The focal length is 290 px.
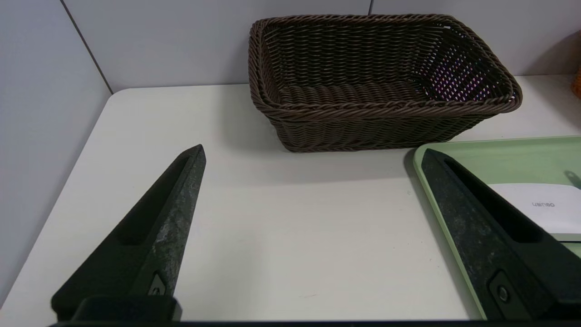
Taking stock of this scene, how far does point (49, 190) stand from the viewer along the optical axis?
330 millimetres

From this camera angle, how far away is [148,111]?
43.8 centimetres

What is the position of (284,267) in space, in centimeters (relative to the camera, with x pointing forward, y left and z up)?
(28.8, 0.5, -10.0)

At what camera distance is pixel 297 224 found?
1.043 ft

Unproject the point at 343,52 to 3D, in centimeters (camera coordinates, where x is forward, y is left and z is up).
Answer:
(43.2, -7.9, 16.7)

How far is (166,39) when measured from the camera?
0.42 metres

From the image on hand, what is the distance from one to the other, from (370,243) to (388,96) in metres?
0.24

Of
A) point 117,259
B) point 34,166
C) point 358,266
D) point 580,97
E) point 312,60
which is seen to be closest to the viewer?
point 117,259

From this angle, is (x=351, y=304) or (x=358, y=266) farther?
(x=358, y=266)

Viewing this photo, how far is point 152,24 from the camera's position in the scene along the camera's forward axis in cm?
40.3

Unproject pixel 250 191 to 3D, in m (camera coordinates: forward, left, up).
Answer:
(0.346, 0.046, -0.030)

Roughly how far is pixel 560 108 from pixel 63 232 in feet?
2.30

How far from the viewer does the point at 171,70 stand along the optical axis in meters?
0.46

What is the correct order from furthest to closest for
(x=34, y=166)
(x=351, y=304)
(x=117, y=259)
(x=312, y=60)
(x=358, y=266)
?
(x=312, y=60) → (x=34, y=166) → (x=358, y=266) → (x=351, y=304) → (x=117, y=259)

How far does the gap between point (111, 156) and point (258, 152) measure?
0.19 m

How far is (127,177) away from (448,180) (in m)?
0.36

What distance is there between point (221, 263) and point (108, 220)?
14.0cm

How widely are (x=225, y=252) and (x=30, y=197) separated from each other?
215mm

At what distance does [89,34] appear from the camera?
1.331 feet

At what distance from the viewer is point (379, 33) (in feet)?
1.37

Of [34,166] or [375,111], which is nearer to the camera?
[375,111]

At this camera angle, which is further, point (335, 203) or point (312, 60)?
point (312, 60)

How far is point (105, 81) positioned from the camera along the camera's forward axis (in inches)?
18.34
